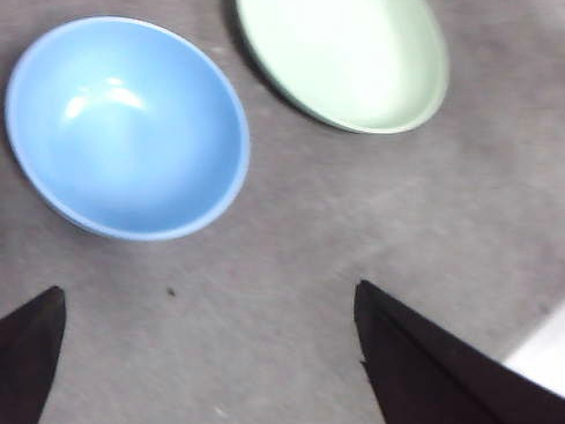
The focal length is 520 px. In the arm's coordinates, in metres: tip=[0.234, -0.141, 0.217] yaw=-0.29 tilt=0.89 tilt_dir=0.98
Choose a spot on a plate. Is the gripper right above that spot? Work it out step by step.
Plate: at (342, 27)
Going straight down, the gripper lands at: (94, 384)
Offset right in the image ≈ 0.186 m
Offset up in the image ≈ 0.299 m
Image right, in the arm's axes = (cos(yaw), sin(yaw)) = (cos(-0.29), sin(-0.29)) = (0.958, -0.286)
Image up, in the arm's axes = (-sin(yaw), cos(yaw)) = (0.286, 0.958)
Move = offset right × image right + offset up × image up = 0.186 × (0.958, -0.286) + 0.299 × (0.286, 0.958) = (0.264, 0.233) m
New position = tip + move = (0.234, -0.141) + (0.264, 0.233) = (0.498, 0.092) m
Length of the move = √(0.264² + 0.233²) = 0.352 m
Lined up (within 0.02 m)? 0.352 ≥ 0.02, so no
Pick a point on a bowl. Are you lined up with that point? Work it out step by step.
Bowl: at (128, 126)
Going straight down, the gripper lands at: (94, 384)
Offset right in the image ≈ 0.003 m
Offset up in the image ≈ 0.154 m
Image right, in the arm's axes = (cos(yaw), sin(yaw)) = (cos(-0.29), sin(-0.29)) = (0.958, -0.286)
Image up, in the arm's axes = (-sin(yaw), cos(yaw)) = (0.286, 0.958)
Move = offset right × image right + offset up × image up = 0.003 × (0.958, -0.286) + 0.154 × (0.286, 0.958) = (0.047, 0.147) m
New position = tip + move = (0.234, -0.141) + (0.047, 0.147) = (0.281, 0.006) m
Length of the move = √(0.047² + 0.147²) = 0.154 m
Lined up (within 0.02 m)? 0.154 ≥ 0.02, so no
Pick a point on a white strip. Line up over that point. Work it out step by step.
White strip: at (544, 351)
Going straight down, the gripper lands at: (94, 384)
Offset right in the image ≈ 0.355 m
Offset up in the image ≈ 0.035 m
Image right, in the arm's axes = (cos(yaw), sin(yaw)) = (cos(-0.29), sin(-0.29)) = (0.958, -0.286)
Image up, in the arm's axes = (-sin(yaw), cos(yaw)) = (0.286, 0.958)
Move = offset right × image right + offset up × image up = 0.355 × (0.958, -0.286) + 0.035 × (0.286, 0.958) = (0.350, -0.068) m
New position = tip + move = (0.234, -0.141) + (0.350, -0.068) = (0.584, -0.209) m
Length of the move = √(0.350² + (-0.068)²) = 0.357 m
Lined up already (within 0.02 m)? 0.357 ≥ 0.02, so no
